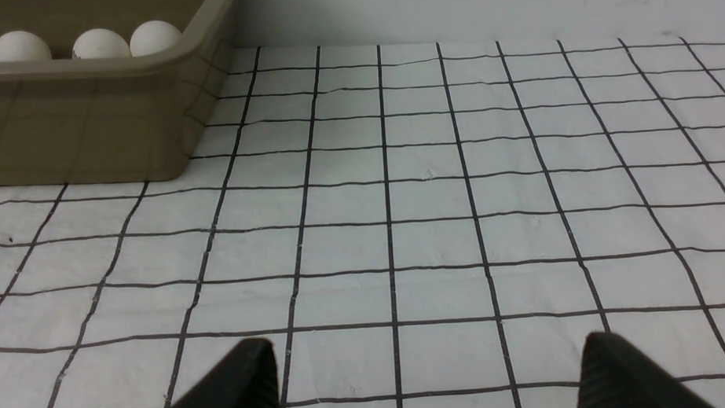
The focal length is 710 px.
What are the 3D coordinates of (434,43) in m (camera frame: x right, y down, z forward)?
(0.060, -0.133, 0.590)

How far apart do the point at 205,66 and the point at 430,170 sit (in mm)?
156

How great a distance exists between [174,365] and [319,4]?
344 millimetres

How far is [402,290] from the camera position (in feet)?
1.146

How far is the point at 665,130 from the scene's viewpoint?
469mm

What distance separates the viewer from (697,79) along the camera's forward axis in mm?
529

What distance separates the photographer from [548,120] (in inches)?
19.03

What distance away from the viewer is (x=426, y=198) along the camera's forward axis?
0.412 m

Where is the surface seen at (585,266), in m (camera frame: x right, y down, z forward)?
(0.114, 0.032, 0.360)

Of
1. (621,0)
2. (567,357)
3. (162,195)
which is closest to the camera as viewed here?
(567,357)

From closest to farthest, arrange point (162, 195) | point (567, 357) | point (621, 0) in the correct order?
point (567, 357)
point (162, 195)
point (621, 0)

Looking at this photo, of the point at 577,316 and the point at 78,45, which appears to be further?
the point at 78,45

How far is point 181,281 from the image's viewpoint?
0.361 meters

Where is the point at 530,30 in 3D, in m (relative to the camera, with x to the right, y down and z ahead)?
(0.139, -0.144, 0.584)

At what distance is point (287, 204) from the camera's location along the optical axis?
1.350 ft

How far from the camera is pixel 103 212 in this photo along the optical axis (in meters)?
0.410

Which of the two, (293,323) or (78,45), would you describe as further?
(78,45)

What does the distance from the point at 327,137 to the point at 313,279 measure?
0.140 m

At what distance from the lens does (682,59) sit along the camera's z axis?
558 millimetres

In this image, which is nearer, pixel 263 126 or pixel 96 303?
pixel 96 303

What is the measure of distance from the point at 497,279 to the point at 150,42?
0.299 meters

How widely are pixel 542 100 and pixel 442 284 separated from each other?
0.212 m

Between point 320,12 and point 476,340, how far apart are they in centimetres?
34.3
